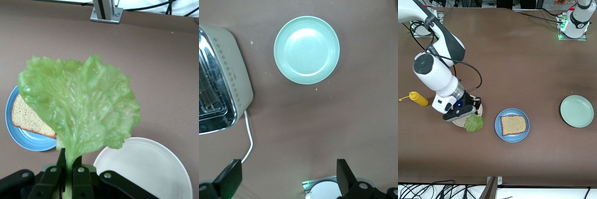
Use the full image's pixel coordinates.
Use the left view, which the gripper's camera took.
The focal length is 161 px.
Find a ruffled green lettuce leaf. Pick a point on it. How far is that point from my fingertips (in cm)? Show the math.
Where the fingertips would meet: pixel (72, 158), depth ≈ 16.4 cm
Ruffled green lettuce leaf: pixel (81, 112), depth ≈ 13.4 cm
Forward = object depth − fingertip depth = 13.4 − 16.4 = -3.0 cm
Right of the fingertips ≈ 1.0 cm
Down from the fingertips ≈ -5.0 cm
Total distance = √(forward² + right² + down²) = √((-3.0)² + 1.0² + (-5.0)²) = 5.9 cm
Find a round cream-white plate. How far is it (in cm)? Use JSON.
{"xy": [144, 174], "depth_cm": 34.4}
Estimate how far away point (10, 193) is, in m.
0.10
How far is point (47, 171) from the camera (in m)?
0.12
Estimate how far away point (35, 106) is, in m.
0.13
